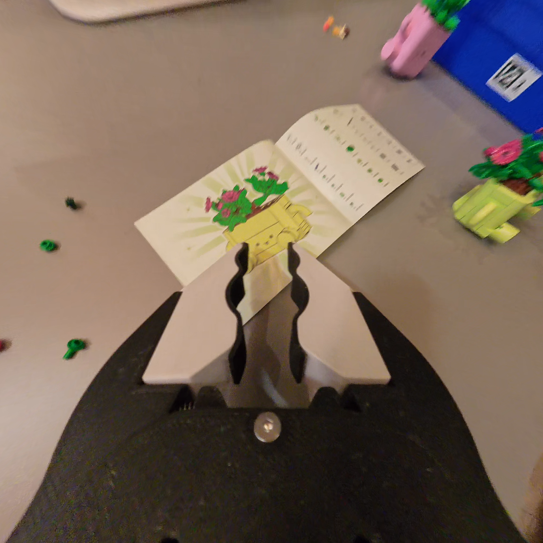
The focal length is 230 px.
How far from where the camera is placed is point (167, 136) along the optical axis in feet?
0.64

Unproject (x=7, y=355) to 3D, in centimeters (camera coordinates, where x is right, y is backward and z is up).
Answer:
(-14.5, -12.5, -4.6)

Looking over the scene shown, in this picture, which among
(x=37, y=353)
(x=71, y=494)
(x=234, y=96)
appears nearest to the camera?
(x=71, y=494)

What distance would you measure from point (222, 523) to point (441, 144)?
358 mm

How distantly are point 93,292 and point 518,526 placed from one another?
11.97 inches

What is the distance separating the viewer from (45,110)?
0.18m

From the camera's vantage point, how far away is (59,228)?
6.02 inches

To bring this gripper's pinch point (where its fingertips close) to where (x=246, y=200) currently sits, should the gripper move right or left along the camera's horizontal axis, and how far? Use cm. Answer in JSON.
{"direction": "left", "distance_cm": 2.0}

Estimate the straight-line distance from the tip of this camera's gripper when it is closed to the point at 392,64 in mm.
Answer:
306

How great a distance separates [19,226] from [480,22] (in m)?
0.51

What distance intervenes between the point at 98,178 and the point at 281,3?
0.34m

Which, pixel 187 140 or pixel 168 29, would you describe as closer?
pixel 187 140

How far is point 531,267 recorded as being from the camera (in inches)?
8.78

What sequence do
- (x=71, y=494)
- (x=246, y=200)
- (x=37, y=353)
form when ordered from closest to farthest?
(x=71, y=494)
(x=37, y=353)
(x=246, y=200)

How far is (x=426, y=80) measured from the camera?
305 millimetres

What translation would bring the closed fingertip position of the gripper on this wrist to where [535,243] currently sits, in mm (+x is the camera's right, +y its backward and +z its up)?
(274, -84, 15)

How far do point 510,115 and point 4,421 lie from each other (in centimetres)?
56.4

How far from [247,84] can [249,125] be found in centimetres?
5.8

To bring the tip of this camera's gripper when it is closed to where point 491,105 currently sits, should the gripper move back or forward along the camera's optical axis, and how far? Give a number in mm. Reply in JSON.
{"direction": "forward", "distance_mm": 155}

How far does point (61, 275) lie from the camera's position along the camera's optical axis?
0.14 m

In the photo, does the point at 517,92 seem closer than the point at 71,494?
No

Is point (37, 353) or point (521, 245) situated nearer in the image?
point (37, 353)

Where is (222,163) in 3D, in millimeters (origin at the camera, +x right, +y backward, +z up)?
(-42, -196, 93)

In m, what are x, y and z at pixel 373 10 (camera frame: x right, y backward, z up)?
(0.153, -0.342, 0.391)

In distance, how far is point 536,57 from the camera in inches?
10.20

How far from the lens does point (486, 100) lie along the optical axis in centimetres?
30.9

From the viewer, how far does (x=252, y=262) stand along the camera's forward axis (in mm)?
170
